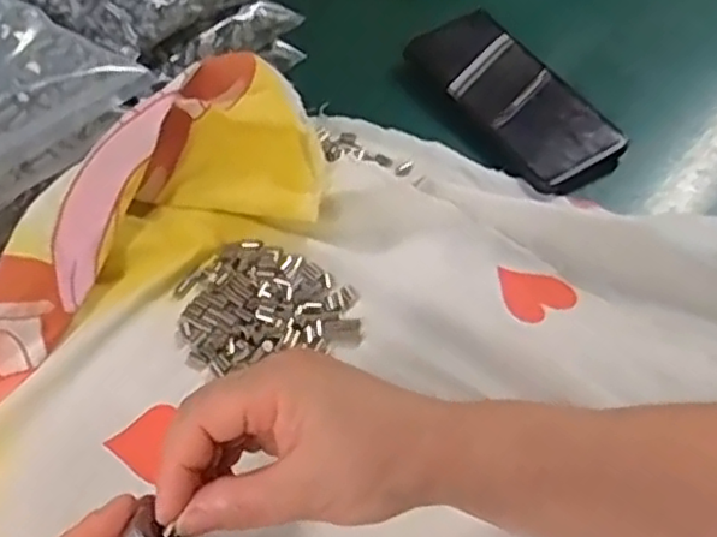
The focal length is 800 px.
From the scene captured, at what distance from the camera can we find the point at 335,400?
0.968 feet

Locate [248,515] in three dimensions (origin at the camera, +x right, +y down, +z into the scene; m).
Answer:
(-0.041, 0.091, 0.290)

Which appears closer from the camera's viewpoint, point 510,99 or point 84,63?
point 84,63

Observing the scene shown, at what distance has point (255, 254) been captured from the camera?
47.7cm

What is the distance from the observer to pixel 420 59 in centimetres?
59.5

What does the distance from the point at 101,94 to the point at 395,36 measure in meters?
0.412

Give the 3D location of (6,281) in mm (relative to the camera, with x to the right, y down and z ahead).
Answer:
(-184, 7, 416)

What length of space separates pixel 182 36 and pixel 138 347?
0.205 meters

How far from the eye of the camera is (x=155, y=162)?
0.464m

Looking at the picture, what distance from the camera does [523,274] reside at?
479 millimetres

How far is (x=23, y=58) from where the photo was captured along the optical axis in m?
0.426

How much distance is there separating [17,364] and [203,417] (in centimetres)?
18.2

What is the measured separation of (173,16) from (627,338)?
32.5 centimetres

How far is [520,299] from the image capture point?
0.470m

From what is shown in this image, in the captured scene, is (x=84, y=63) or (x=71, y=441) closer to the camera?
(x=71, y=441)

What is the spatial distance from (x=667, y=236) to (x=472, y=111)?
16.9cm

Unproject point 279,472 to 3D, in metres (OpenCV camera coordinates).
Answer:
(-0.029, 0.075, 0.291)

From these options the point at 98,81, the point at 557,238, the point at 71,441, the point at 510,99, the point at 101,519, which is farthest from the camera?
the point at 510,99

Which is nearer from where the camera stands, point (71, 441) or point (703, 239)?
point (71, 441)

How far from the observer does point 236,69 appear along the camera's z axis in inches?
18.69

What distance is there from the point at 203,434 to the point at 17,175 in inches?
8.51

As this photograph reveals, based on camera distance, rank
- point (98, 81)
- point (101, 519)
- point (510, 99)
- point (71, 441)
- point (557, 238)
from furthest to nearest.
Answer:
point (510, 99) > point (557, 238) > point (98, 81) > point (71, 441) > point (101, 519)

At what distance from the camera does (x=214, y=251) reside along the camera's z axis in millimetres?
469
